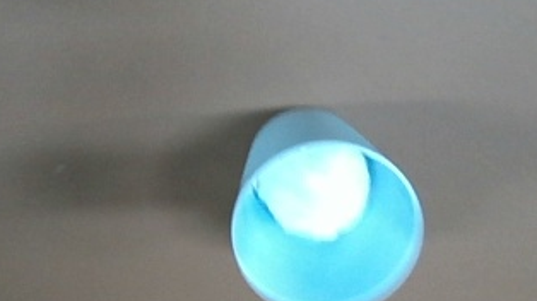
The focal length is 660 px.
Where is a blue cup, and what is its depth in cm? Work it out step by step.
Position in the image: (317, 269)
Edge pixels: (255, 291), (378, 154)
Span in pixels = √((378 - 255)² + (291 - 154)²) = 184 px
Actual span ≈ 8.8 cm
Depth = focal length × actual span / span in pixels = 660 × 8.8 / 184 = 31.6 cm
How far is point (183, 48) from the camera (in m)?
0.321
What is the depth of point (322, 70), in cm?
32.4
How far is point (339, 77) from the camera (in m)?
0.325
